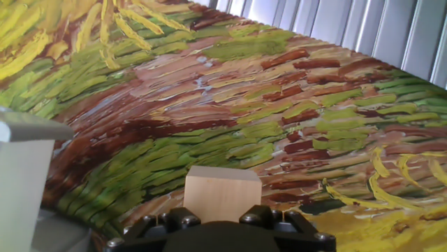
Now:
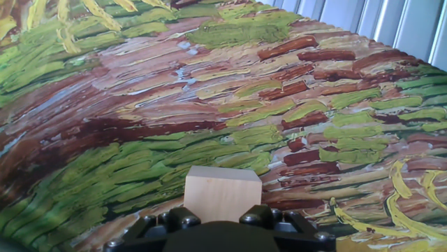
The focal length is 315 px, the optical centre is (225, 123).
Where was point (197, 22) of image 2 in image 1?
[211, 40]
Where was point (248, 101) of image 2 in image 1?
[254, 103]
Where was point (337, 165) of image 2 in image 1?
[327, 152]
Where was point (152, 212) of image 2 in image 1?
[181, 193]
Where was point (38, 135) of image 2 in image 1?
[88, 135]
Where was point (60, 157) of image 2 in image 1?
[106, 151]
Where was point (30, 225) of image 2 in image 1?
[86, 205]
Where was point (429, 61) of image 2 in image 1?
[401, 67]
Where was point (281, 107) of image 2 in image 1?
[281, 106]
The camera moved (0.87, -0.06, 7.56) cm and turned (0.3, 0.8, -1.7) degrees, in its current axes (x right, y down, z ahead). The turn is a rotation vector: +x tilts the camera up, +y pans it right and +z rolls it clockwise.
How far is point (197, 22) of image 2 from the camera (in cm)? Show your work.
Match in image 1: (211, 40)
Lens distortion: small
With the camera's turn undone = (211, 40) rotated by (-0.3, -0.8, 1.7) degrees = (209, 41)
Disparity in y = 41 - 22 = 19 px
Pixels from centre = 41 - 123 = -82 px
Depth = (focal length * move down - pixels from centre * move ahead) / disparity = (315 * (-0.06) - (-82) * 7.56) / 19 = (-18.9 - (-619.92)) / 19 = 601.02 / 19 = 31.6 cm
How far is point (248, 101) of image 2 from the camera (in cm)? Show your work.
Match in image 1: (254, 103)
Lens distortion: small
With the camera's turn undone = (254, 103) rotated by (-0.3, -0.8, 1.7) degrees = (250, 105)
Disparity in y = 105 - 101 = 4 px, too small to triangulate
Estimated depth: about 30.8 cm
